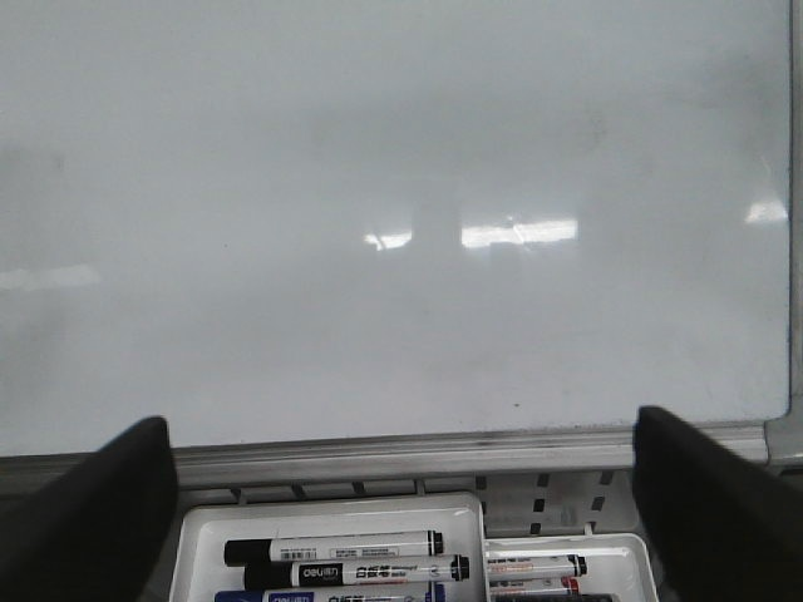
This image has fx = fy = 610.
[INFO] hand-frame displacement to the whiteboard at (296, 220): Left: 46 millimeters, up: 5 millimeters, forward: 163 millimeters.
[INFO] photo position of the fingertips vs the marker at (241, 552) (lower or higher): Higher.
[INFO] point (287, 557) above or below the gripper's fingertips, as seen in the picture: Below.
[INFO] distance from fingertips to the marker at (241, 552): 344 millimeters.
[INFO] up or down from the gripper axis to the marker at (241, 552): Down.
